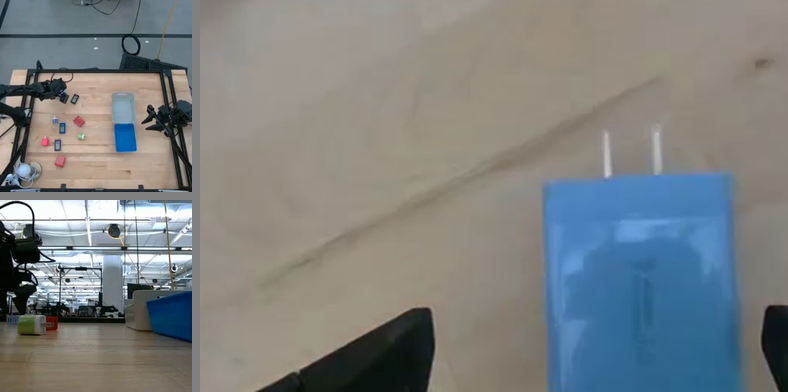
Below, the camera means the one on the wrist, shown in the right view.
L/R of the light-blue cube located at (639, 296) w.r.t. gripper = Right
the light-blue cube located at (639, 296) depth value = 12 centimeters
